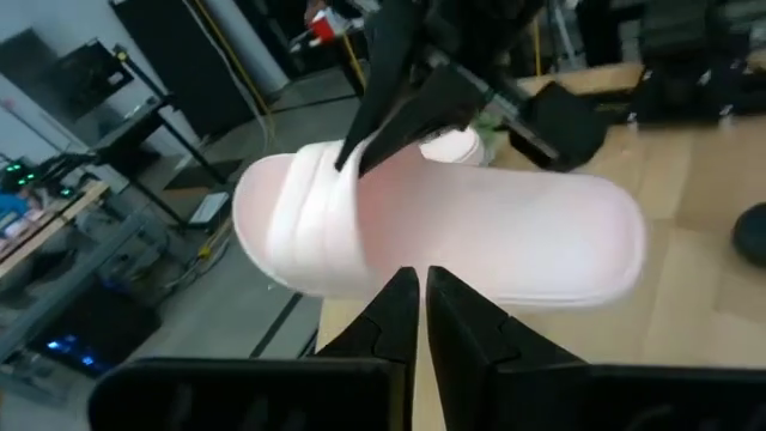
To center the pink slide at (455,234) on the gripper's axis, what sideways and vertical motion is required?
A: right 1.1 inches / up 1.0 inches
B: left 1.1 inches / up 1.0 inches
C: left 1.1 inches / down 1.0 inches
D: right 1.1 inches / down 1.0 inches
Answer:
D: right 1.1 inches / down 1.0 inches
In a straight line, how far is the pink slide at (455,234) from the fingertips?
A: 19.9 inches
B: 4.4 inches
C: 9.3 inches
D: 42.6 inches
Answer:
B: 4.4 inches
